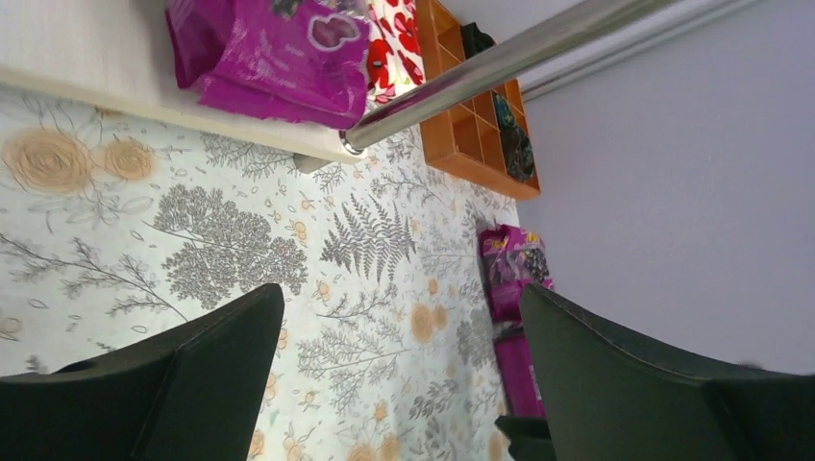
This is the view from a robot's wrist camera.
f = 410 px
From the fingertips, how far forward (along the gripper axis) is the metal rail near column 595, row 18? Reply in plain English.
Projected onto the approach axis, the distance from the fingertips to the metal rail near column 595, row 18 comes to 6.4 in.
Does the metal rail near column 595, row 18 sit on the left-hand side of the gripper in this picture?
No.
What's the left-right separation from the fingertips to the magenta bag near column 270, row 53? Reply in plain English.
Taken left-right from the claw, the magenta bag near column 270, row 53 is located 2.9 in left.
How far forward, along the gripper's axis, is the magenta bag near column 270, row 53 from the tips of the jaws? Reply in plain English.
The remaining forward travel before the fingers are even with the magenta bag near column 270, row 53 is 5.5 in.
